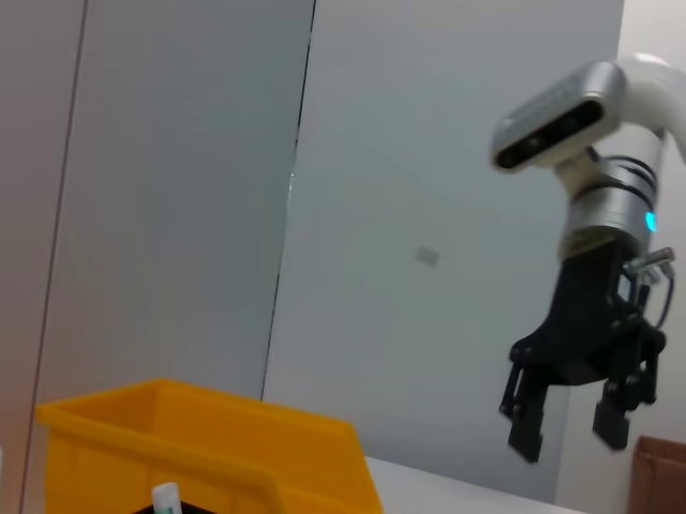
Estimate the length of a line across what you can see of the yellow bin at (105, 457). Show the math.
Real size ≈ 22.4 cm
Edge pixels: (48, 447), (359, 447)
Size in pixels = 359 − 48 = 311 px
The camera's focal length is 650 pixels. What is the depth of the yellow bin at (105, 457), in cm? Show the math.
Distance from the camera = focal length × real size ÷ size in pixels = 650 × 22.4 ÷ 311 = 46.8 cm
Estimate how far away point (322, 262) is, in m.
0.910
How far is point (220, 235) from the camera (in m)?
0.758
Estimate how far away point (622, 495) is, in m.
2.520
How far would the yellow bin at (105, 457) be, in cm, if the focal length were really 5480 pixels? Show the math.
Distance from the camera = focal length × real size ÷ size in pixels = 5480 × 22.4 ÷ 311 = 394.7 cm
